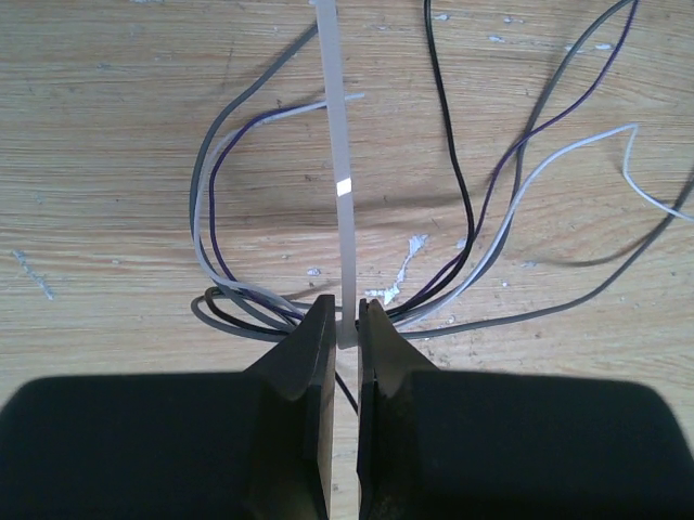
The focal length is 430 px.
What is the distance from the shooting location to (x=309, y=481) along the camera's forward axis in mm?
71

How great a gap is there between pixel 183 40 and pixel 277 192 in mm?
71

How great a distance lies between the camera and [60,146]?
0.173 meters

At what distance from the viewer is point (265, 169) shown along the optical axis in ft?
0.615

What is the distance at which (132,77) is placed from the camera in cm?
17.0

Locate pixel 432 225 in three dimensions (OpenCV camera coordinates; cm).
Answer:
(4.1, -1.7, 20.6)

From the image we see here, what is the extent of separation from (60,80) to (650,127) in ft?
0.878

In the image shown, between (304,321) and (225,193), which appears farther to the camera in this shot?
(225,193)

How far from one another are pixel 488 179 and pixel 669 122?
0.320 ft

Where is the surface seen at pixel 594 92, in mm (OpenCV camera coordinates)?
(118, -80, 200)

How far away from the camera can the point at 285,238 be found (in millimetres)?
197

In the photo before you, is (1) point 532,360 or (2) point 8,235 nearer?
(2) point 8,235

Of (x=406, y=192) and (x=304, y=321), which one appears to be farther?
(x=406, y=192)

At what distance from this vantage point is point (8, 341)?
0.192 metres

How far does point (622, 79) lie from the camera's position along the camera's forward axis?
200 mm

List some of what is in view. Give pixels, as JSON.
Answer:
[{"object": "pale translucent zip tie", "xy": [342, 184]}]

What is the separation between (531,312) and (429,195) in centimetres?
8.9

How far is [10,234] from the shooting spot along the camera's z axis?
7.06 inches
